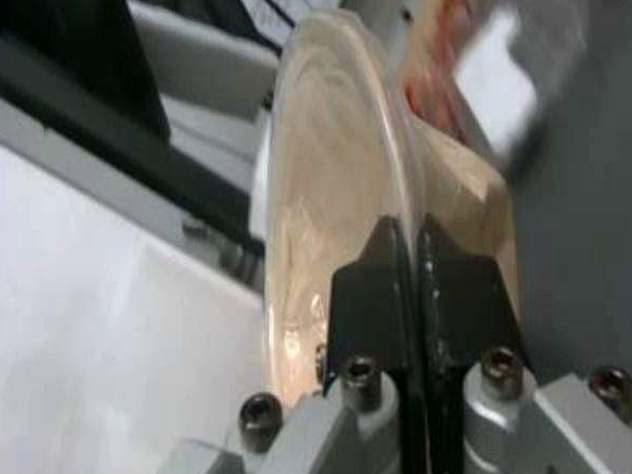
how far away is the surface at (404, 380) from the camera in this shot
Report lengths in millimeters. approx. 101 mm
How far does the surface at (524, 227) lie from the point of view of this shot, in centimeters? approx. 26.3 cm
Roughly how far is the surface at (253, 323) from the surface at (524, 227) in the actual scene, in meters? approx. 0.477 m
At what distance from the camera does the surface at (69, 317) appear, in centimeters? approx. 68.3 cm
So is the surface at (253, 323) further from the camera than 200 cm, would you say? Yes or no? no
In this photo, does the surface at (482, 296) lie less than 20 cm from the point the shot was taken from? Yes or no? yes
